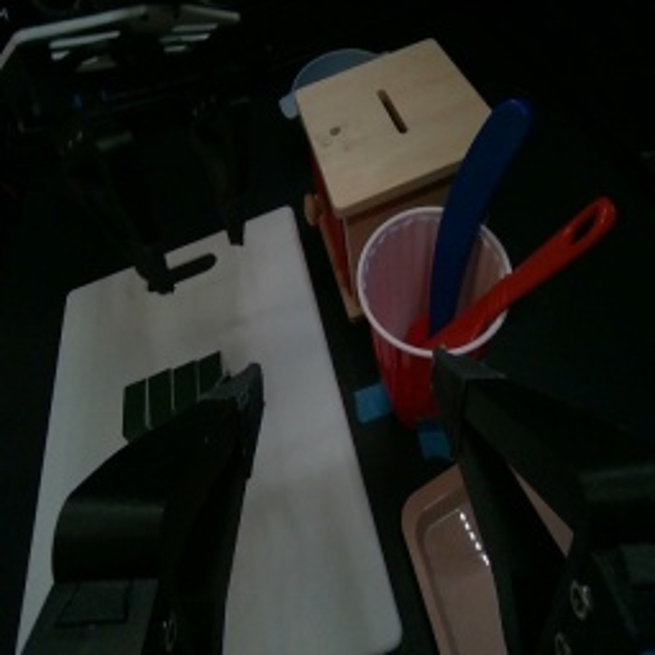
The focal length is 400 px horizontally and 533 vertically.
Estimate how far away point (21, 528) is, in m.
0.33
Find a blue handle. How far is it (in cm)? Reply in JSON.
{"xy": [492, 152], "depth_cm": 24.7}
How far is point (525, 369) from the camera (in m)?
0.35
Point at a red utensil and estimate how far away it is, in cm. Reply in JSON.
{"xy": [594, 221], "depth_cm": 20.1}
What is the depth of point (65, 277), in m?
0.48
